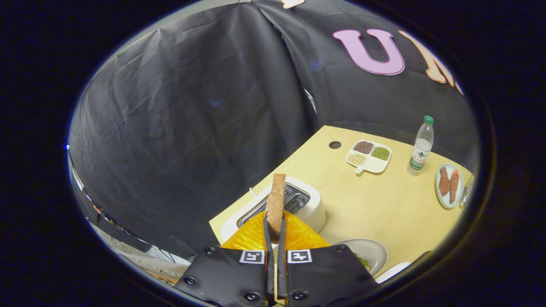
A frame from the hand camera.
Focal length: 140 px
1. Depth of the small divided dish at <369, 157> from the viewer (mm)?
Around 420mm.
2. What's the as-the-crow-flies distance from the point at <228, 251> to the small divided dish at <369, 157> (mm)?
Somewhere around 509mm.
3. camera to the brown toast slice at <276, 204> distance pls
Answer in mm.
128mm, roughly.
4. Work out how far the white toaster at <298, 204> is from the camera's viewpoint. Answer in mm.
Maybe 236mm.
